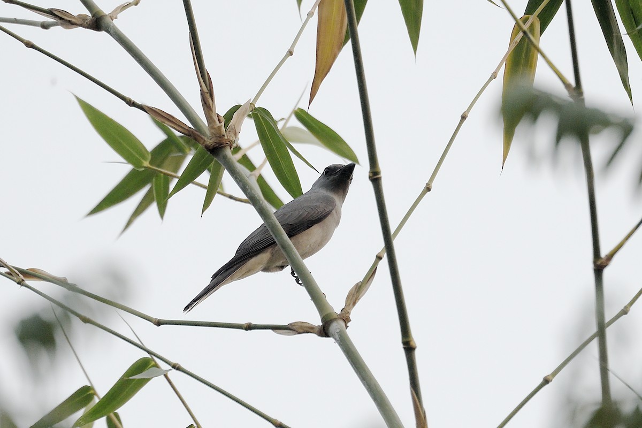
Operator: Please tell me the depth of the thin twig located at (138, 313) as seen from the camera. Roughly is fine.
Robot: ~79 centimetres
